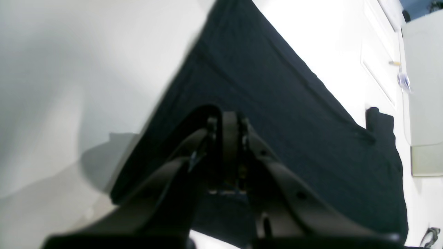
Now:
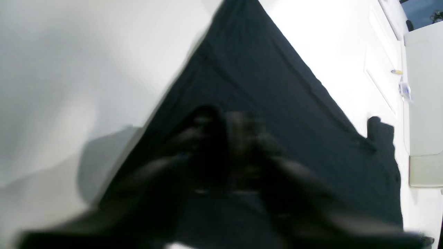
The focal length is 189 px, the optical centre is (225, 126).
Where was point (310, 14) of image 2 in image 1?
[302, 9]
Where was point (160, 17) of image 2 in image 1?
[158, 16]
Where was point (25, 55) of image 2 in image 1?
[37, 53]
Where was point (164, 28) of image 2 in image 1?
[161, 26]
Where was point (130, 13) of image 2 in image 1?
[130, 13]
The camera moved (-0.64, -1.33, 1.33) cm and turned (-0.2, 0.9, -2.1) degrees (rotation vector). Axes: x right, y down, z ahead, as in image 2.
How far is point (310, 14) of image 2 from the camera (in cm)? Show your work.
Match in image 1: (302, 9)
Lens distortion: small
Corrected for the turn = (302, 9) rotated by (0.2, -0.9, 2.1) degrees = (303, 12)
Shift in x = 303 − 310 = -7 px, too small to triangulate
Depth by eye ≈ 32.8 cm
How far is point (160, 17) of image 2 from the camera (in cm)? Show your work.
Match in image 1: (158, 16)
Lens distortion: small
Corrected for the turn = (158, 16) rotated by (0.2, -0.9, 2.1) degrees = (159, 12)
Shift in y = 12 − 17 = -5 px, too small to triangulate
Depth by eye ≈ 18.7 cm
